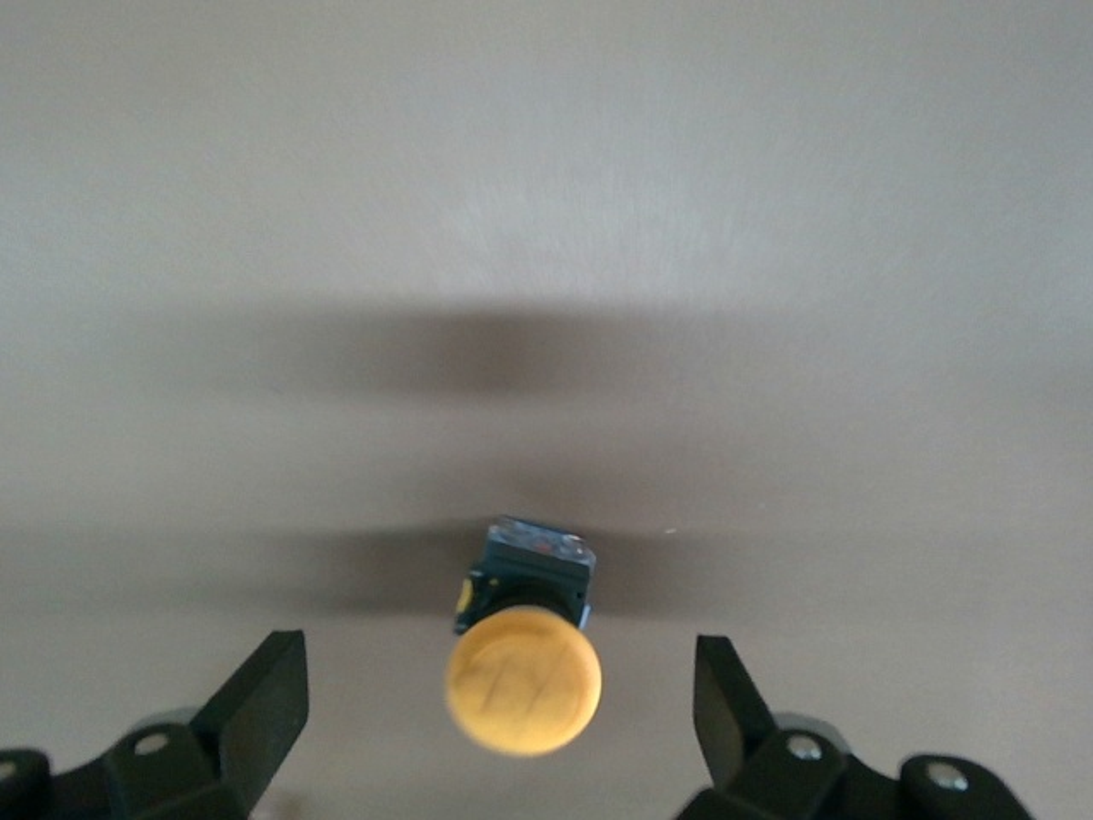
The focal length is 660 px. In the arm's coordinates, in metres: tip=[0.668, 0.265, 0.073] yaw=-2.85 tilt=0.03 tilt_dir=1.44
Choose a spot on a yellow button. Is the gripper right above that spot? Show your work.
Yellow button: at (525, 682)
Spot straight below the gripper: (507, 653)
Gap right in the picture ≈ 0.004 m
Gap up in the picture ≈ -0.005 m
Picture right, in the arm's axes = (cos(yaw), sin(yaw)) = (cos(-2.85), sin(-2.85)) = (-0.958, -0.287)
Picture up, in the arm's axes = (-sin(yaw), cos(yaw)) = (0.287, -0.958)
Move = gap right × picture right + gap up × picture up = 0.004 × (-0.958, -0.287) + (-0.005) × (0.287, -0.958) = (-0.005, 0.004) m
New position = tip + move = (0.668, 0.265) + (-0.005, 0.004) = (0.663, 0.269) m
Length of the move = √((-0.005)² + 0.004²) = 0.006 m
Lined up (within 0.02 m)? 0.006 < 0.02, so yes
